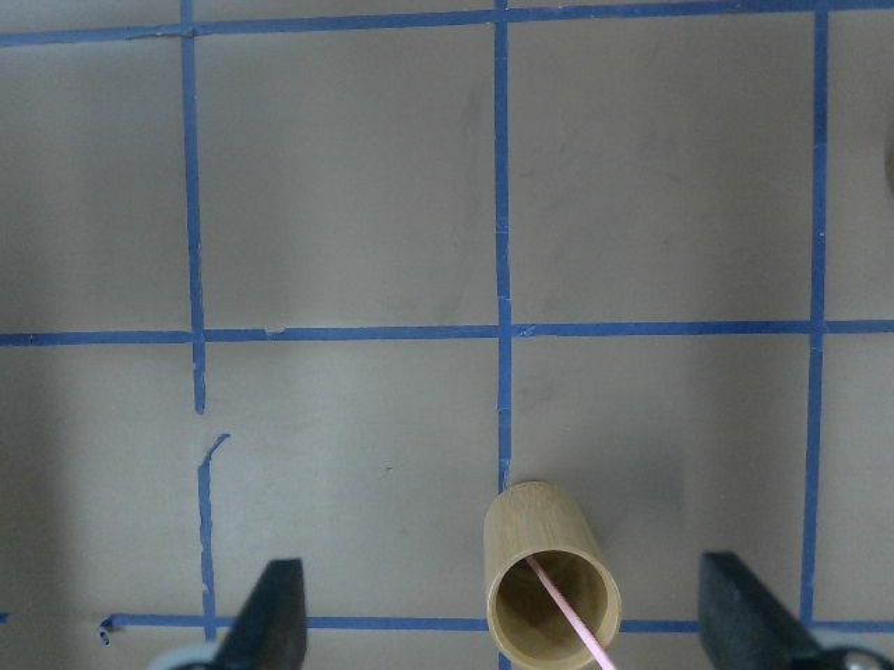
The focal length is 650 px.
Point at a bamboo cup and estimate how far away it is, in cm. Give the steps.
Location: (532, 519)
Opposite edges: (486, 579), (609, 572)
Apparent size = sqrt((609 - 486)^2 + (579 - 572)^2) = 123 px
Actual size: about 7.4 cm
Distance from the camera = focal length * actual size / apparent size = 650 * 7.4 / 123 = 39.1 cm
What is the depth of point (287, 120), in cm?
50.1
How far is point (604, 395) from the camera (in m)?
0.504
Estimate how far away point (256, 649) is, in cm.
11.0
